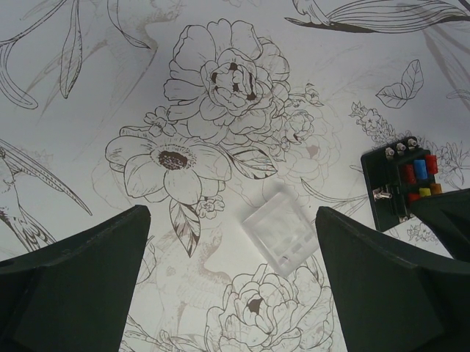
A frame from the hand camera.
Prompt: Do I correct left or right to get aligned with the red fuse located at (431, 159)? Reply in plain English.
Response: In this image, the red fuse located at (431, 159) sits on the gripper's right.

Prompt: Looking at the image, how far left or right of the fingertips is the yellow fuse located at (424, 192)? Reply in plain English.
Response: Taken left-right from the claw, the yellow fuse located at (424, 192) is located 193 mm to the right.

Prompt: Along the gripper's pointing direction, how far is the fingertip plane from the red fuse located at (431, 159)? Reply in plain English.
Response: The approach-axis offset between the TCP and the red fuse located at (431, 159) is 111 mm.

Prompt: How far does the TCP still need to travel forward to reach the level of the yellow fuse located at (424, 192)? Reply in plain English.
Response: The forward distance from the fingertips along the approach axis to the yellow fuse located at (424, 192) is 86 mm.

